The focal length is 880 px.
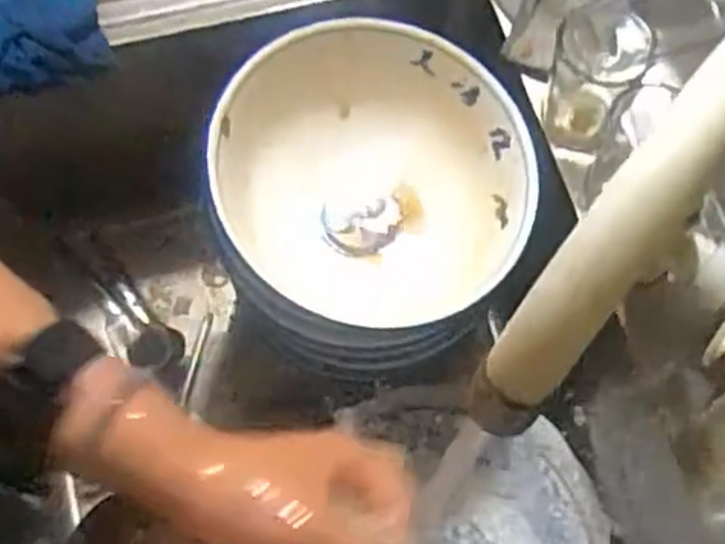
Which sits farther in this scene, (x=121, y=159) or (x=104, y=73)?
(x=121, y=159)

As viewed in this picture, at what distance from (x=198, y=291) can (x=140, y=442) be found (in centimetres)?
41.8

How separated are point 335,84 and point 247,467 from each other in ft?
1.032

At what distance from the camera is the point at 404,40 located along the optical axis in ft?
1.939

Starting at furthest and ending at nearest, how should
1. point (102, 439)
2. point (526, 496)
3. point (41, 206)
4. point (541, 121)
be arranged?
point (41, 206)
point (526, 496)
point (541, 121)
point (102, 439)

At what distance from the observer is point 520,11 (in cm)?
60.5

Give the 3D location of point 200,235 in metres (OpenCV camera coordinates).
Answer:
(-0.151, -0.034, 0.829)

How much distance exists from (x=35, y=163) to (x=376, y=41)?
0.295 m

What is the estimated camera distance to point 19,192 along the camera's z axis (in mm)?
725

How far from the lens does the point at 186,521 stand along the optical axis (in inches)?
14.79

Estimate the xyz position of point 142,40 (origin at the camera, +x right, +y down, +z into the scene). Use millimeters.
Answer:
(-151, -159, 610)

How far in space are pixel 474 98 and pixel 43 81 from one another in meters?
0.288

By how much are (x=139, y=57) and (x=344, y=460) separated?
34.9cm

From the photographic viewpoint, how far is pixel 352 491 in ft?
1.268

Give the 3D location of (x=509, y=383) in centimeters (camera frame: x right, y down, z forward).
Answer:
(4.4, 3.3, 26.0)

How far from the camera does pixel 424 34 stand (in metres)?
0.588

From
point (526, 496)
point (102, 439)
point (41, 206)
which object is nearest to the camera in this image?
point (102, 439)

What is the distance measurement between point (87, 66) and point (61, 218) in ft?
0.649

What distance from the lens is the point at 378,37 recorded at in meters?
0.593

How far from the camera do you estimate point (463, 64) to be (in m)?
0.591

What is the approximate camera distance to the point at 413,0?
24.65 inches

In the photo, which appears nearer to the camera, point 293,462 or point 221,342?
point 293,462

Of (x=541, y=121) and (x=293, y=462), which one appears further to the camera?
(x=541, y=121)
